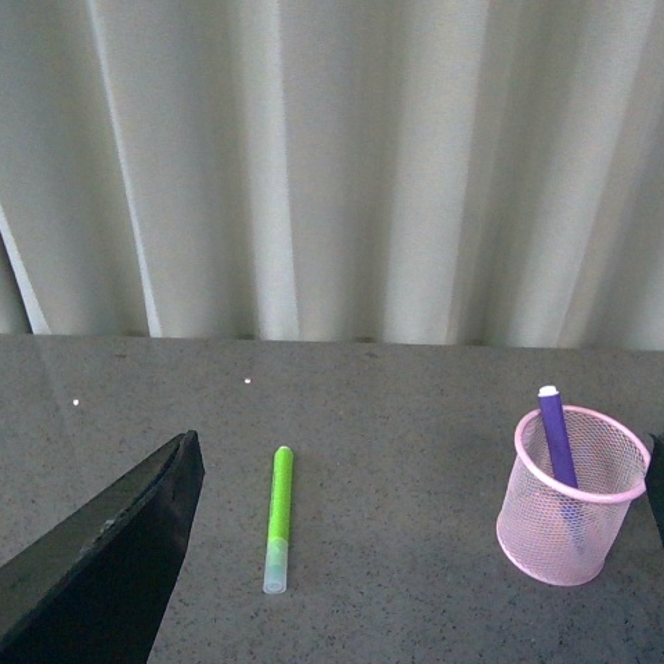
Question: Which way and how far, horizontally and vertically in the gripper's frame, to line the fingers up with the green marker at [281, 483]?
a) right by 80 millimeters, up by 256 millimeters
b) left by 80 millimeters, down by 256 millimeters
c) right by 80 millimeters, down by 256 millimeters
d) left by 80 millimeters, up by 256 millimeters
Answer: b)

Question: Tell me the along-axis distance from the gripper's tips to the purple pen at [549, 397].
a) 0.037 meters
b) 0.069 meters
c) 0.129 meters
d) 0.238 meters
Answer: d)

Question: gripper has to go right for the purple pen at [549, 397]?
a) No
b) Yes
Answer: b)

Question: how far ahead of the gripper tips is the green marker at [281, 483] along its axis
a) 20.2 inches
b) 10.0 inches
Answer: b)

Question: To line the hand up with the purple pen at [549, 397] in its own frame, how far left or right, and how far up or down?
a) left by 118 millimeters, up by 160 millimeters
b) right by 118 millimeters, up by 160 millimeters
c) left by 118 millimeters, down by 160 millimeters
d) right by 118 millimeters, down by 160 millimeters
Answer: d)

